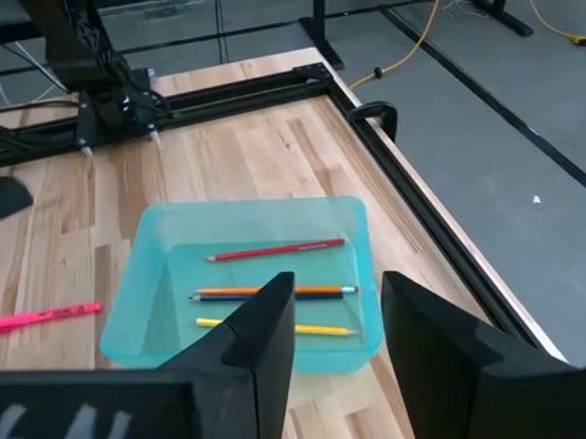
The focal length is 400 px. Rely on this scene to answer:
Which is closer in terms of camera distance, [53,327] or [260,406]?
[260,406]

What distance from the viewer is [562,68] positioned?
92.93 inches

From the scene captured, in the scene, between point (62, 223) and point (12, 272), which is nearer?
point (12, 272)

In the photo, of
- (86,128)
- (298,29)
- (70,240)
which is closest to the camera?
(70,240)

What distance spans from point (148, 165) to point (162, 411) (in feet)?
2.077

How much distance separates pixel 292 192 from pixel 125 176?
0.258 meters

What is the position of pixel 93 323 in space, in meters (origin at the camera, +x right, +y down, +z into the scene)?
(-0.221, 0.116, 0.446)

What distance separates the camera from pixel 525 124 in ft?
6.623

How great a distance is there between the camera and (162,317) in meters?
0.445

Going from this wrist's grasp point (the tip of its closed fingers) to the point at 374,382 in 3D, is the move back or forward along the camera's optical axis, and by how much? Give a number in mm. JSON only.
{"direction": "forward", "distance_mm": 278}

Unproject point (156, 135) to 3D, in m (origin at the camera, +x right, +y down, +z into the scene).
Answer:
(-0.224, -0.138, 0.663)

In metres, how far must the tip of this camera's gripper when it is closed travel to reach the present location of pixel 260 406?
0.053

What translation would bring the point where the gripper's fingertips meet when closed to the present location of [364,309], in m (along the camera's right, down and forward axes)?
(0.065, 0.080, 0.325)

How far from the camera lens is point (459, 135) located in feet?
6.513

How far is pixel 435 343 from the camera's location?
7.2 cm

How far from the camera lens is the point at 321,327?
0.425 metres

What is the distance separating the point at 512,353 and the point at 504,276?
5.173 ft

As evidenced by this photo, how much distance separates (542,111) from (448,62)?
0.663m

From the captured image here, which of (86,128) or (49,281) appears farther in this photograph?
(86,128)

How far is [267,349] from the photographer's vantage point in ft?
0.210

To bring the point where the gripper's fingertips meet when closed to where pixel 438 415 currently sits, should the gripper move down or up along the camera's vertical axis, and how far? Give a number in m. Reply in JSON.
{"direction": "down", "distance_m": 0.017}

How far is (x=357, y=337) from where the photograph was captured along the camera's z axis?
0.417 metres

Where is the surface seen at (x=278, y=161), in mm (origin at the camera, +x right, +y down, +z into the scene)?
(-21, -89, 613)

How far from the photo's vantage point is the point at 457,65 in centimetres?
243.6

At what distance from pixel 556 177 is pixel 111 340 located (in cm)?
197.3

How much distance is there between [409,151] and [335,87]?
1.296 m

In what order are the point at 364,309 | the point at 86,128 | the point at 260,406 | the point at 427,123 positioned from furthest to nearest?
the point at 427,123
the point at 86,128
the point at 364,309
the point at 260,406
